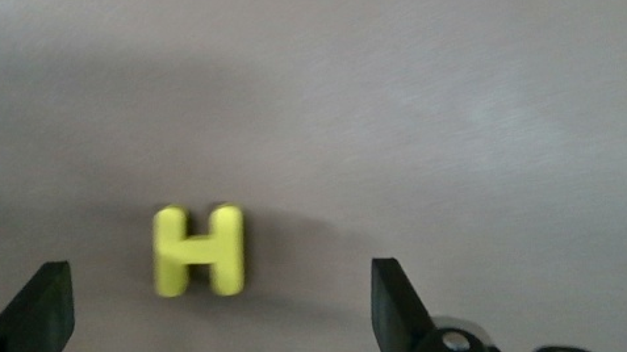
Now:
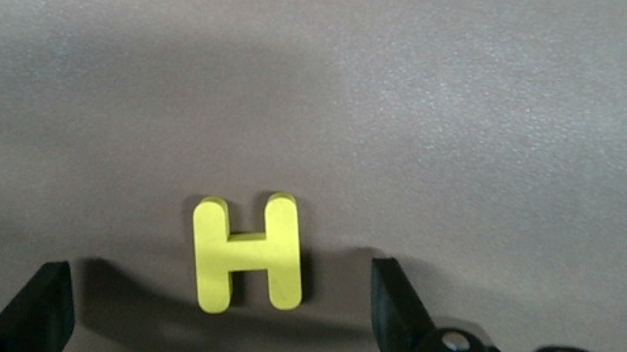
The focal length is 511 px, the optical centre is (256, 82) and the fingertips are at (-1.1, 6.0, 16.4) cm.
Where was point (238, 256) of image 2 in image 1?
[190, 253]
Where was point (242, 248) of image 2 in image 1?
[194, 246]
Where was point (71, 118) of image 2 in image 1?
[62, 135]
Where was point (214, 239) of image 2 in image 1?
[172, 239]
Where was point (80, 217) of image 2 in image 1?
[66, 217]
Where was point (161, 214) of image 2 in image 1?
[130, 217]
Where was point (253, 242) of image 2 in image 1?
[203, 241]
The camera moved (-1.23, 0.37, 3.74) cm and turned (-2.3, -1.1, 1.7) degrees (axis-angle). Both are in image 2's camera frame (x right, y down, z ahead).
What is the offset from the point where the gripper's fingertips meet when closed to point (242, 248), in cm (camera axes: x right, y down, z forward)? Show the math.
Same point in image 1: (194, 246)
Lens distortion: small
Without the rotation = (194, 246) rotated by (2.3, 1.1, -1.7) degrees = (209, 225)
Parallax in x = 209 − 242 = -33 px
Pixels from centre = 209 − 256 = -47 px
Depth = (focal length × move right − pixels from centre × move ahead) / parallax = (511 × (-1.23) − (-47) × 3.74) / (-33) = (-628.53 − (-175.78)) / (-33) = -452.75 / (-33) = 13.7 cm
Right of the camera = (x − centre x) × depth / focal length = (242 − 256) × 13.7 / 511 = -0.4 cm
Down from the camera = (y − centre y) × depth / focal length = (248 − 82) × 13.7 / 511 = 4.5 cm
From the fingertips = (right, down, depth) − fingertips = (-0.4, 4.5, 13.7) − (-1.1, 6.0, 16.4) = (0.7, -1.5, -2.7) cm
Between the fingers? maybe
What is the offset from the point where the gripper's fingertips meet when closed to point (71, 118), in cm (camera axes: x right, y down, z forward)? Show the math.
Same point in image 1: (62, 135)
Lens distortion: small
Without the rotation = (62, 135) rotated by (2.3, 1.1, -1.7) degrees = (75, 120)
Parallax in x = 75 − 71 = 4 px, too small to triangulate
Depth ≈ 15.3 cm
Right of the camera = (x − centre x) × depth / focal length = (71 − 256) × 15.3 / 511 = -5.5 cm
Down from the camera = (y − centre y) × depth / focal length = (118 − 82) × 15.3 / 511 = 1.1 cm
From the fingertips = (right, down, depth) − fingertips = (-5.5, 1.1, 15.3) − (-1.1, 6.0, 16.4) = (-4.4, -4.9, -1.1) cm
Between the fingers? no
